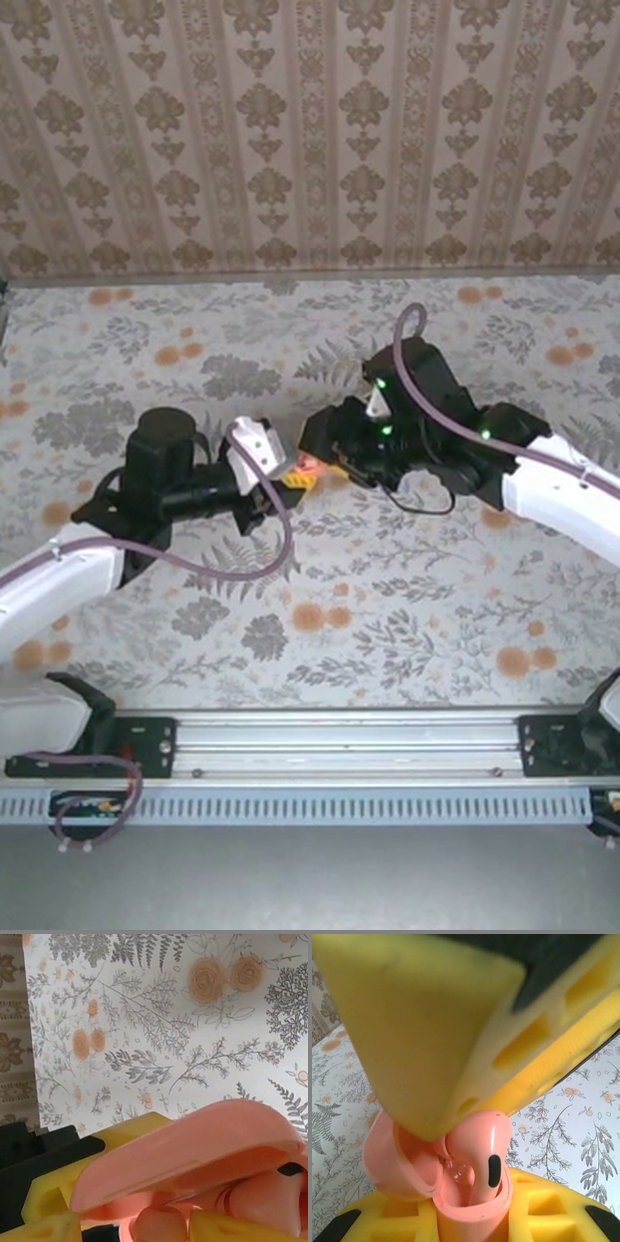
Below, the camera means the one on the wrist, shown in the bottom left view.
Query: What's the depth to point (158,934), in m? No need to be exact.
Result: Close to 0.37m.
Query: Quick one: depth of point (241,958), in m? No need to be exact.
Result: About 0.31m from the camera.
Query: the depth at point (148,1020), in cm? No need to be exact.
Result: The depth is 40cm.
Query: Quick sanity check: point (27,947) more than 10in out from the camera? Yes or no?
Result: Yes
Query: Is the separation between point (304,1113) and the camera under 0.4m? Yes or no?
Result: Yes
